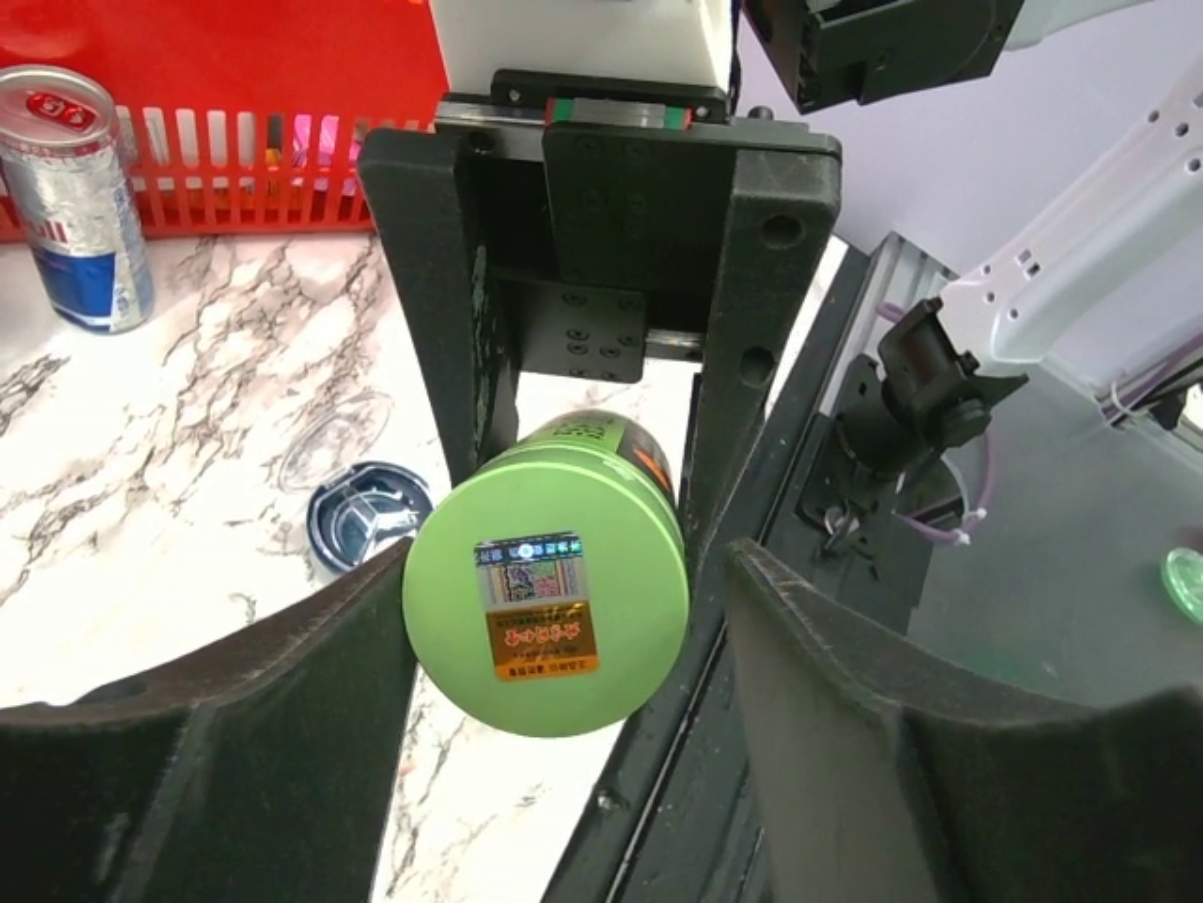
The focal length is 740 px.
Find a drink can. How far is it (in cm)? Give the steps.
Location: (76, 198)
Edge pixels: (42, 66), (99, 331)
Apparent span = √((99 - 42)² + (331 - 66)²) = 271 px
Real span ≈ 13.7 cm
Distance = focal length × real span / apparent span = 740 × 13.7 / 271 = 37.4 cm
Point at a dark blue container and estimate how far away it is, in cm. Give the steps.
Location: (369, 518)
Edge pixels: (310, 541), (422, 478)
Apparent span = √((422 - 310)² + (541 - 478)²) = 129 px
Real span ≈ 7.1 cm
Distance = focal length × real span / apparent span = 740 × 7.1 / 129 = 40.7 cm
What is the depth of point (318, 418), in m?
0.446
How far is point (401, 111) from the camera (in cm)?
43.5
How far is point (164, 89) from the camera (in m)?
0.369
